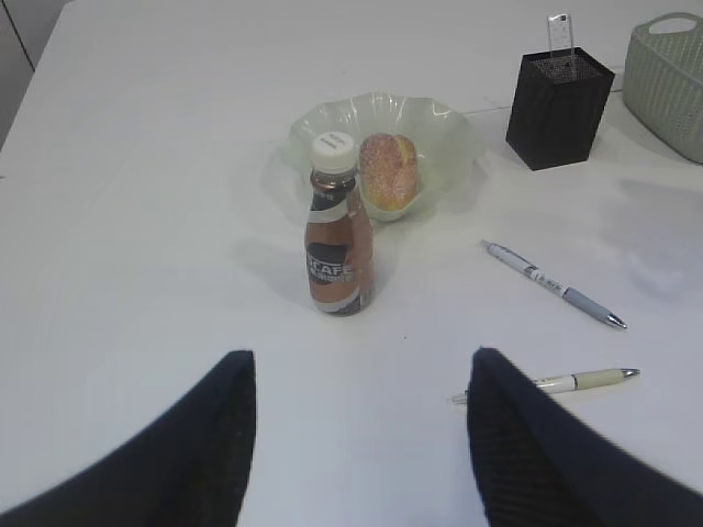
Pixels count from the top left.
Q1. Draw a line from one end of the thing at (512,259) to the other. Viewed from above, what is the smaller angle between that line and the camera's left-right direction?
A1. roughly 49°

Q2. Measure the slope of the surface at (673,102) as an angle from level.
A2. roughly 81°

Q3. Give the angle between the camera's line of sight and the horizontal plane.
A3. roughly 45°

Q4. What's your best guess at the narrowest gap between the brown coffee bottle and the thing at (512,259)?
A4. roughly 5.0 in

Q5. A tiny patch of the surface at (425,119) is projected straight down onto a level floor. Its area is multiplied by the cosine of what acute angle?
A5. roughly 49°

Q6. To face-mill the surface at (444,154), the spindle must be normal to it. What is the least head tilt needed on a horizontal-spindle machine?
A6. roughly 38°

